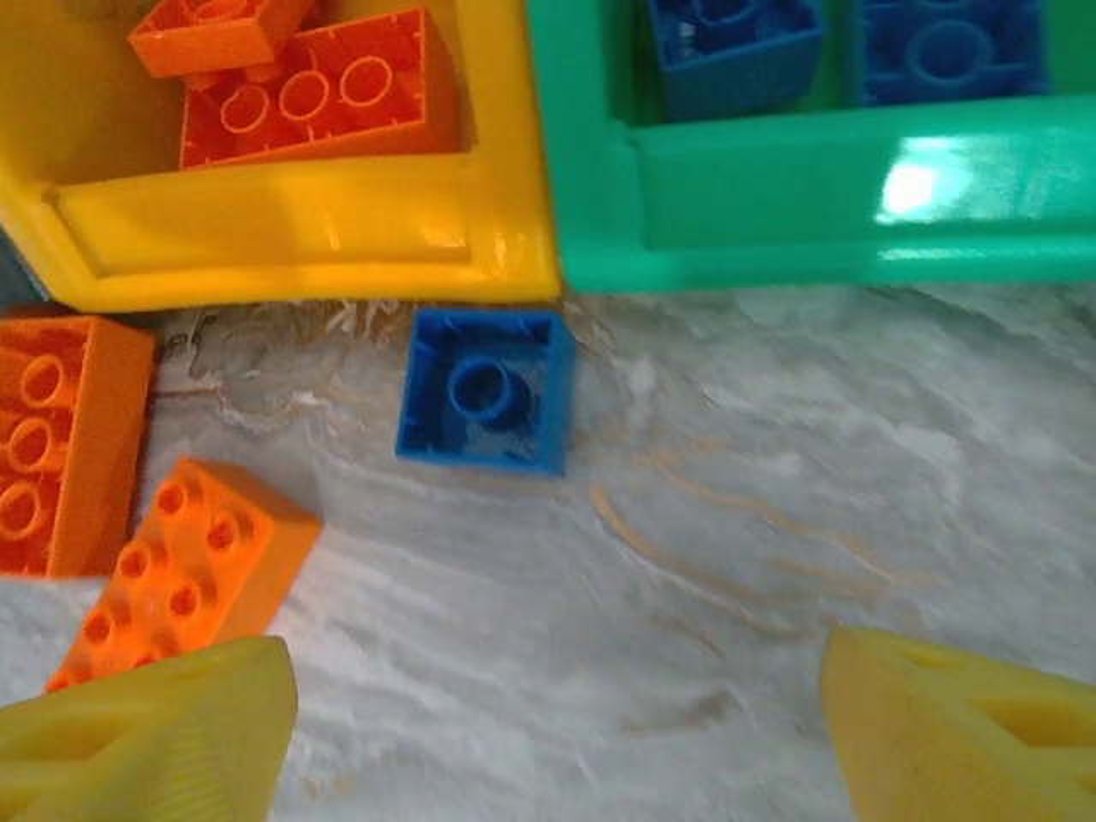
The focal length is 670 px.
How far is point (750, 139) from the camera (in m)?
0.10
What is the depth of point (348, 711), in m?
0.15
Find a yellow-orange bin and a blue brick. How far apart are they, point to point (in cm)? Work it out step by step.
Yellow-orange bin: at (124, 232), depth ≈ 13.9 cm
Blue brick: at (488, 372), depth ≈ 14.0 cm
Offset in the image plane ≈ 8.2 cm
Depth offset = 14.0 − 13.9 = 0.1 cm
Straight-line distance = √(offset in the image plane² + depth offset²) = √(8.2² + 0.1²) = 8.2 cm
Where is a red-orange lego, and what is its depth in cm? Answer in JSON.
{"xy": [74, 372], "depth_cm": 16.5}
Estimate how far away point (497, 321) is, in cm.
13.7
